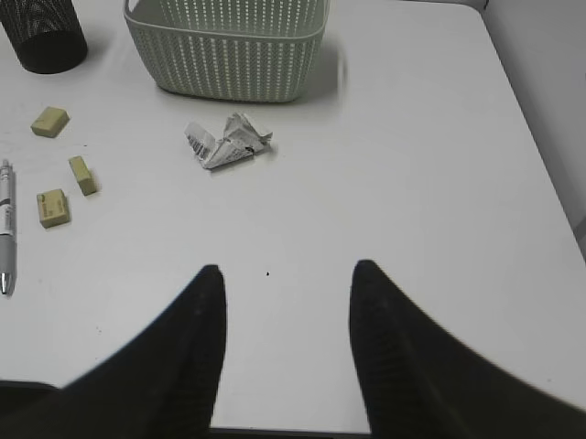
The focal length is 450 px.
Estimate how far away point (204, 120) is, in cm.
48.4
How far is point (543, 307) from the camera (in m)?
0.370
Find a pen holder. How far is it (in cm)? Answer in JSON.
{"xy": [43, 29], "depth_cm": 48.7}
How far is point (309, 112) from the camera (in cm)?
50.0
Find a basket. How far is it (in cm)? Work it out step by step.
Pixel: (216, 49)
Opposite edges: (138, 51), (318, 51)
Size in pixels = 318 − 138 = 180 px
Physical size ≈ 18.3 cm
Depth = focal length × physical size / size in pixels = 450 × 18.3 / 180 = 45.8 cm
